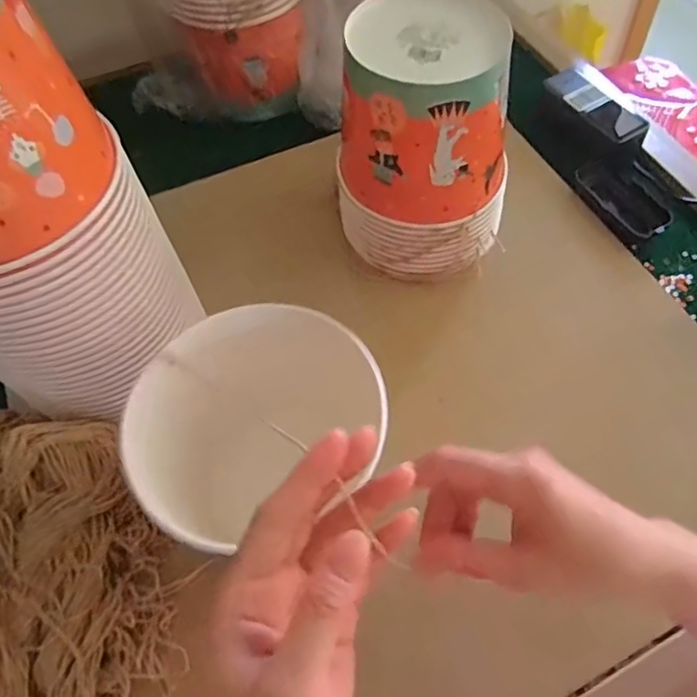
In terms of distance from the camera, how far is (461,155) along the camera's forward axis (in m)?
0.465

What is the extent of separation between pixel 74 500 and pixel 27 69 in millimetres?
285

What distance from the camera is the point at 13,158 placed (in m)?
0.311

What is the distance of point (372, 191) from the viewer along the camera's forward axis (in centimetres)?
51.1

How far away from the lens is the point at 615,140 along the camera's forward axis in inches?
24.50

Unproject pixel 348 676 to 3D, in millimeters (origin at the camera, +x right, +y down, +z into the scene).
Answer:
(1, 139, 254)

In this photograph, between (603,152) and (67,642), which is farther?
(603,152)

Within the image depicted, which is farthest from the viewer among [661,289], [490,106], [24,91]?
[661,289]

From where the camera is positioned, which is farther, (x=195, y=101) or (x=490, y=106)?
(x=195, y=101)

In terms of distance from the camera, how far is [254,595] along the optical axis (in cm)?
23.3

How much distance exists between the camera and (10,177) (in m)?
0.315

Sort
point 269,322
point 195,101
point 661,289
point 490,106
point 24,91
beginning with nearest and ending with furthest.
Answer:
point 24,91 < point 269,322 < point 490,106 < point 661,289 < point 195,101

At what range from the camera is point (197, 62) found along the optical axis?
676 mm

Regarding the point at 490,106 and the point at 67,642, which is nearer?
the point at 67,642

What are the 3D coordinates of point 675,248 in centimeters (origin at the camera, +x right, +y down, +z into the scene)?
(33.9, -10.4, 57.9)

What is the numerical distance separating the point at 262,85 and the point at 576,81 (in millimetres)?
369

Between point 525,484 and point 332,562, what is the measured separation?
0.322 ft

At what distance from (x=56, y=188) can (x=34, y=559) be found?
0.257m

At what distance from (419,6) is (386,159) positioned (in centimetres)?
12.5

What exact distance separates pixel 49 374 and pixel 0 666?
0.189 m

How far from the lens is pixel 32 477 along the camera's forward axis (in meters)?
0.436

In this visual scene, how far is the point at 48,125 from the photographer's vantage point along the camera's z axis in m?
0.321

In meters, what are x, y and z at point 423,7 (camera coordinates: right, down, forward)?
(0.062, -0.276, 0.465)
